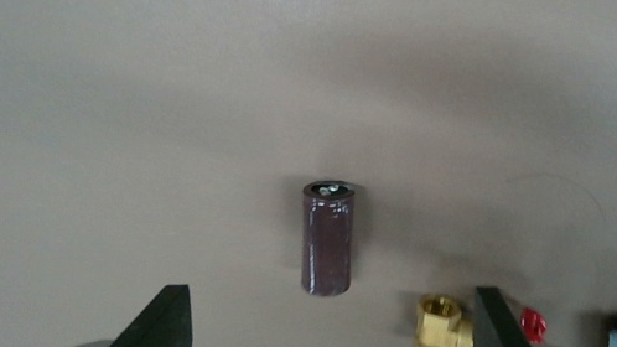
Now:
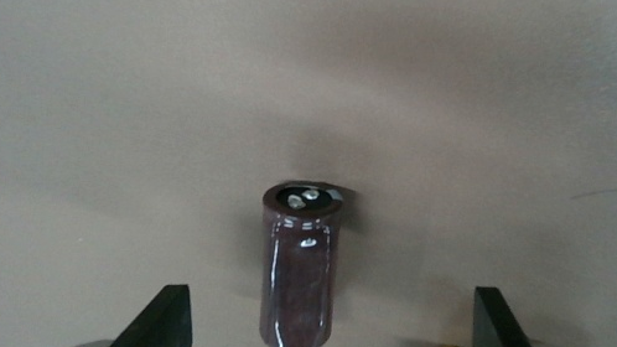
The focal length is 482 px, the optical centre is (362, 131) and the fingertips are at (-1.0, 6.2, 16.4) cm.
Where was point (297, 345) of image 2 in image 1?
[327, 291]
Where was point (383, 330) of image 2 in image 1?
[385, 280]
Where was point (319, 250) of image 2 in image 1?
[341, 222]
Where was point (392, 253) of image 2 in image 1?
[390, 223]
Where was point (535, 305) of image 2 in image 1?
[491, 259]
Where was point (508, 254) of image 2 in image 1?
[469, 223]
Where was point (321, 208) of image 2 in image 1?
[341, 194]
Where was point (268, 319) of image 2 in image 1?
[306, 273]
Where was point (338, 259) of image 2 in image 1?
[353, 230]
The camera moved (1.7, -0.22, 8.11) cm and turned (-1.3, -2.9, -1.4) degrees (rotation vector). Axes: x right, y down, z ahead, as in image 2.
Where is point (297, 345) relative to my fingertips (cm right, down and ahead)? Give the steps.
Match in image 1: (327, 291)
Lens distortion: small
Without the rotation = (327, 291) rotated by (1.3, 2.9, 1.4) degrees = (348, 278)
Disparity in y = 278 - 345 = -67 px
Pixels from centre = 278 - 131 = 147 px
Depth = (focal length * move down - pixels from centre * move ahead) / disparity = (482 * (-0.22) - 147 * 8.11) / (-67) = (-106.04 - 1192.17) / (-67) = -1298.21 / (-67) = 19.4 cm
Right of the camera = (x - centre x) * depth / focal length = (297 - 362) * 19.4 / 482 = -2.6 cm
Down from the camera = (y - centre y) * depth / focal length = (345 - 131) * 19.4 / 482 = 8.6 cm
Offset = (right, down, depth) - fingertips = (-2.6, 8.6, 19.4) - (-1.0, 6.2, 16.4) = (-1.6, 2.4, 3.0) cm
If I closed now, would that point be between the fingertips? no
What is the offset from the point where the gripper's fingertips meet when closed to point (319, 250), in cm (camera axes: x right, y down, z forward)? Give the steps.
Match in image 1: (341, 222)
Lens distortion: small
Without the rotation = (341, 222) rotated by (1.3, 2.9, 1.4) degrees = (363, 210)
Disparity in x = 363 - 319 = 44 px
Pixels from centre = 363 - 362 = 1 px
Depth = (focal length * move right - pixels from centre * move ahead) / disparity = (482 * 1.7 - 1 * 8.11) / 44 = (819.4 - 8.11) / 44 = 811.29 / 44 = 18.4 cm
Right of the camera = (x - centre x) * depth / focal length = (319 - 362) * 18.4 / 482 = -1.6 cm
Down from the camera = (y - centre y) * depth / focal length = (250 - 131) * 18.4 / 482 = 4.5 cm
Offset = (right, down, depth) - fingertips = (-1.6, 4.5, 18.4) - (-1.0, 6.2, 16.4) = (-0.6, -1.7, 2.0) cm
If I closed now, would that point be between the fingertips? no
